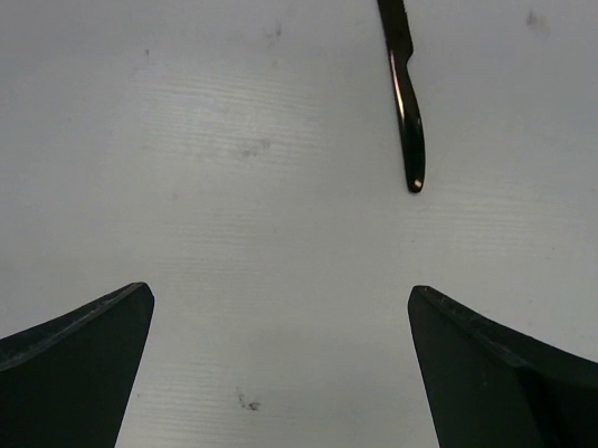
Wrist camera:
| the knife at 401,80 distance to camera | 32.2 centimetres |
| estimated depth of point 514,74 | 32.9 centimetres |
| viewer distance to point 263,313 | 31.5 centimetres |
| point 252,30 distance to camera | 31.9 centimetres |
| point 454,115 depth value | 32.6 centimetres |
